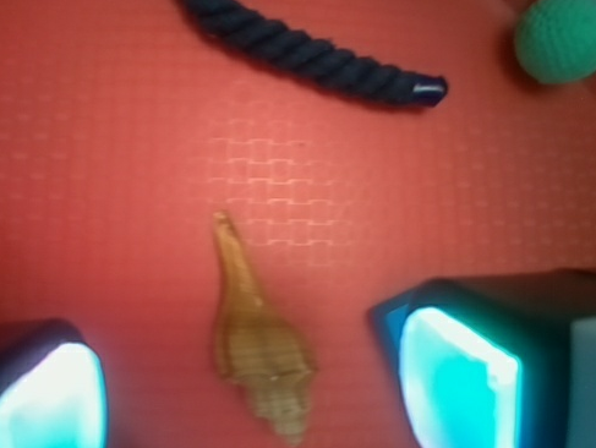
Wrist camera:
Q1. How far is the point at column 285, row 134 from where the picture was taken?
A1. 16.7 centimeters

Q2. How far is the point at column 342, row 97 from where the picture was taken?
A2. 17.3 centimeters

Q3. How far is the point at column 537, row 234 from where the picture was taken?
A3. 18.6 centimeters

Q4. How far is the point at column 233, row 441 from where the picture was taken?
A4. 15.3 centimeters

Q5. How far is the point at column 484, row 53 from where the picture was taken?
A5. 18.9 centimeters

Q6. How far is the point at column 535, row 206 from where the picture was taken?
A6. 18.7 centimeters

